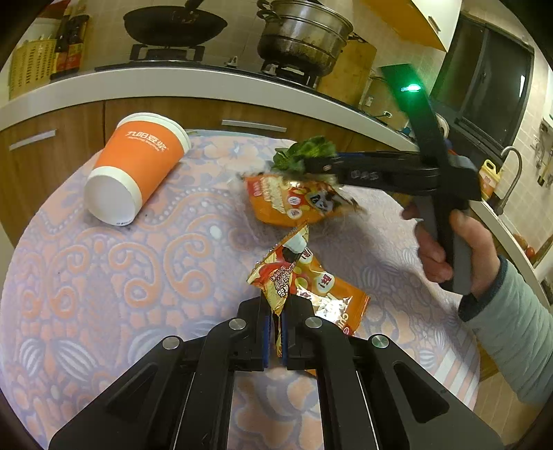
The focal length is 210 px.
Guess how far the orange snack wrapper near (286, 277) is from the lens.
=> 3.6 inches
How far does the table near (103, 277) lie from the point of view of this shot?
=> 4.2 inches
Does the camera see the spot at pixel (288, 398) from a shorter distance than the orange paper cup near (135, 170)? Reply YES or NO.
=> YES
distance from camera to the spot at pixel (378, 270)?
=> 8.3 inches
